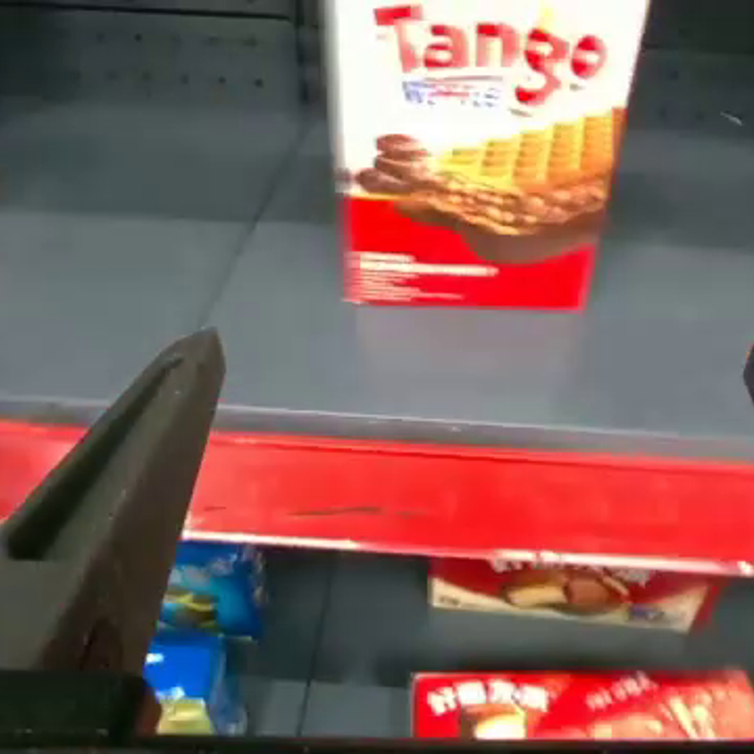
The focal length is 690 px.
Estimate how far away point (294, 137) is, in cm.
42.9
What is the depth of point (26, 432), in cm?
24.2
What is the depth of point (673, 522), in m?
0.24
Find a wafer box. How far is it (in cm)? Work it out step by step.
Location: (482, 137)
Edges: (334, 154), (618, 154)
Size in pixels = 618 - 334 = 284 px
Real size ~ 10.3 cm
Distance from the camera = focal length * real size / size in pixels = 690 * 10.3 / 284 = 25.0 cm
